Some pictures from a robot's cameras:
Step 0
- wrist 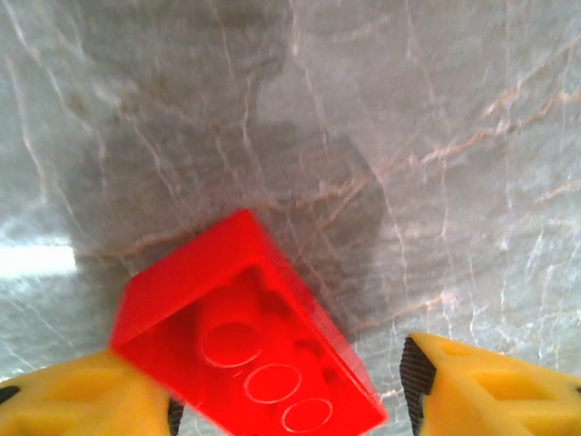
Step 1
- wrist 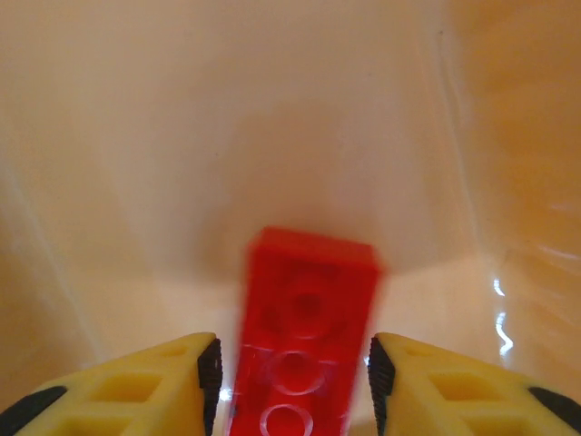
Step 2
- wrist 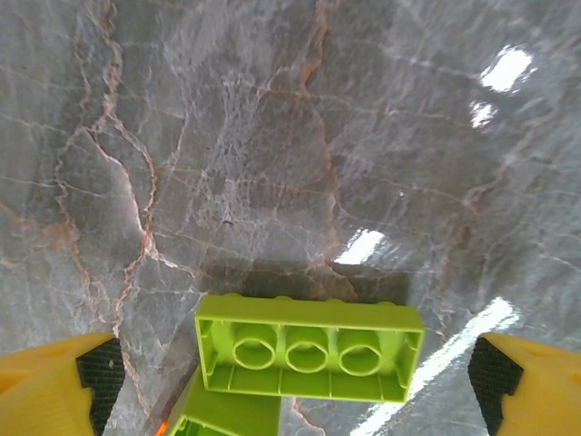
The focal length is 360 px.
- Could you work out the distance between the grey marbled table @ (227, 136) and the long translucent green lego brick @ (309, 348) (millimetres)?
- 68 mm
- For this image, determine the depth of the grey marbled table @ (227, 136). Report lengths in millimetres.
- 89 mm
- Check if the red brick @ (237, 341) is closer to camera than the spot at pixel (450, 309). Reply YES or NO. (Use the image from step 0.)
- YES
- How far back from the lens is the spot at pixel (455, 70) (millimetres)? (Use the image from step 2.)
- 79 mm
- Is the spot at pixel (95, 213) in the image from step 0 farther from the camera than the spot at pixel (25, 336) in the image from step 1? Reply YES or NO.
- NO
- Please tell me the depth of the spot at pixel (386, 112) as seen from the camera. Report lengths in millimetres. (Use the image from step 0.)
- 78 mm
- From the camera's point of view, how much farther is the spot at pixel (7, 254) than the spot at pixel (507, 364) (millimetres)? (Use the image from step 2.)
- 32 mm
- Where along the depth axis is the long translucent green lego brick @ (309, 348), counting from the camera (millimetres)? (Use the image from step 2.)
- 110 mm
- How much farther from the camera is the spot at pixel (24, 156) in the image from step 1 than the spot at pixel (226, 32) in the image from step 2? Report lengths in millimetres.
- 22 mm
